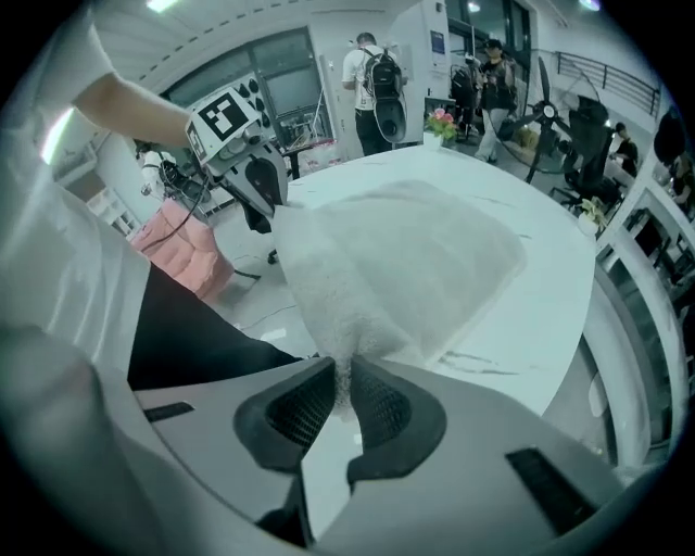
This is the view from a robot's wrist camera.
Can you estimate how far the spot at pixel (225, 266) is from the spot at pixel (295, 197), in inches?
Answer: 36.7in
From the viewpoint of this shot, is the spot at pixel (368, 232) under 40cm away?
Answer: yes
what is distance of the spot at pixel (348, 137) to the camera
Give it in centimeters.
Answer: 201.4cm
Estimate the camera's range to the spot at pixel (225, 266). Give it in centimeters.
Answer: 99.0cm
